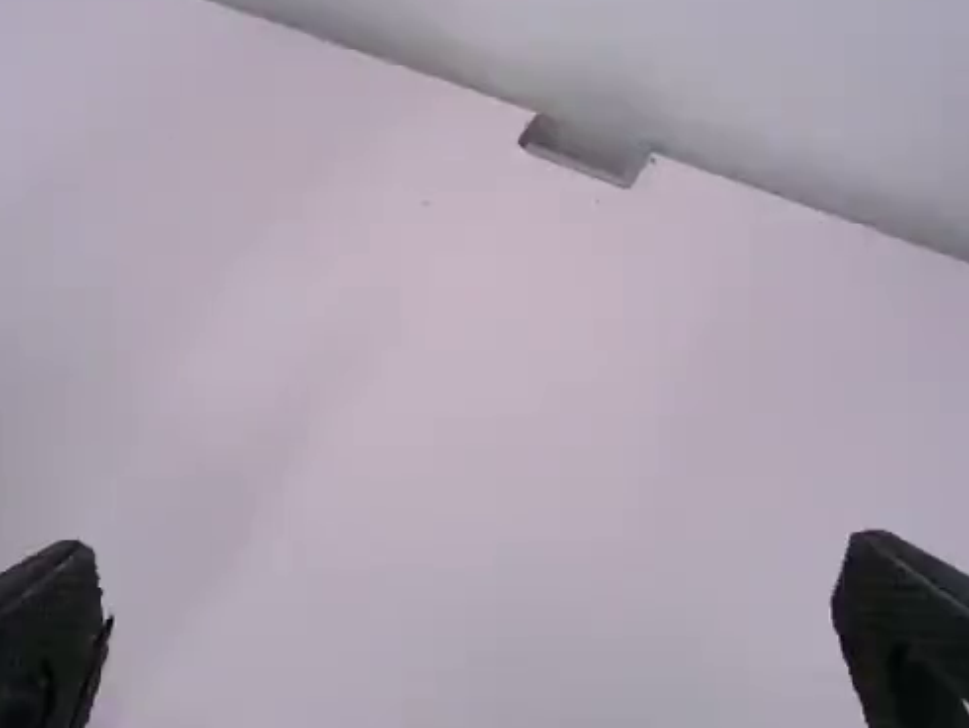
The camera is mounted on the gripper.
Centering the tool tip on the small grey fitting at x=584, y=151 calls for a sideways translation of 6 centimetres to the right.
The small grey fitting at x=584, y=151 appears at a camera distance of 41 centimetres.
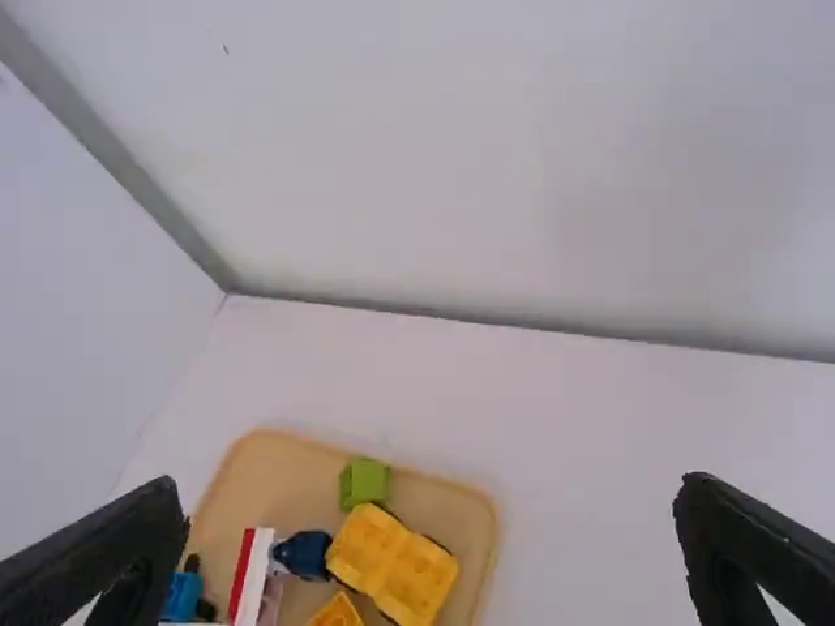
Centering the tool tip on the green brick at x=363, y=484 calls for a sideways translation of 5 centimetres to the left.
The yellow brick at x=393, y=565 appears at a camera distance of 37 centimetres.
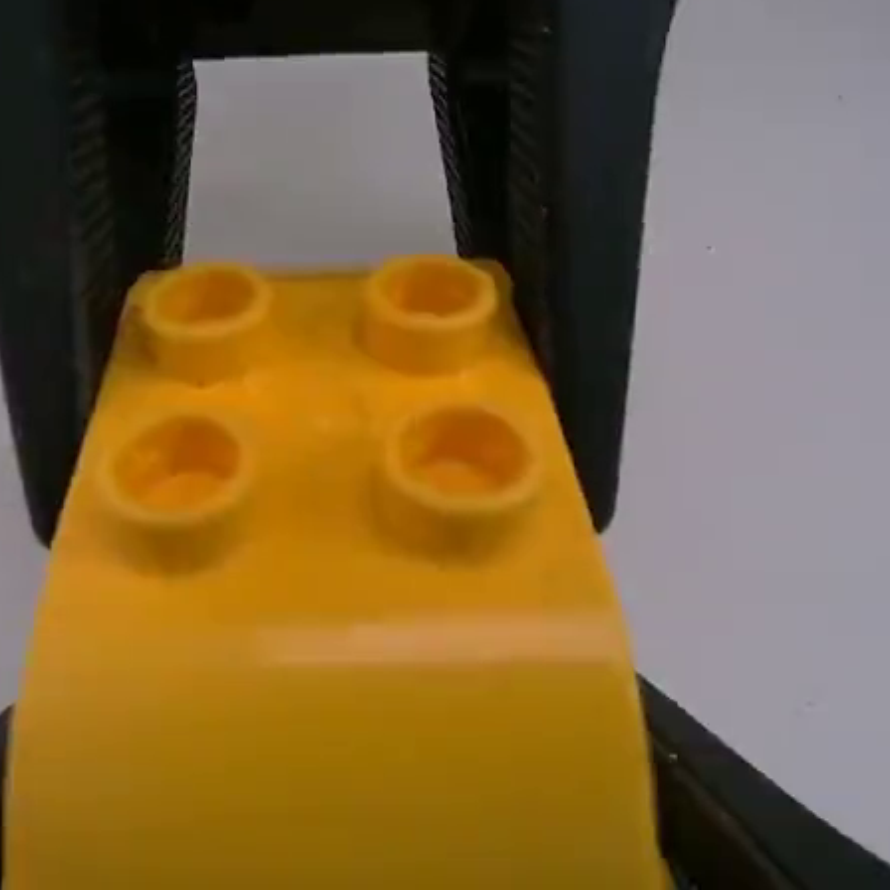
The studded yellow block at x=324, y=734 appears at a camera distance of 5 centimetres.
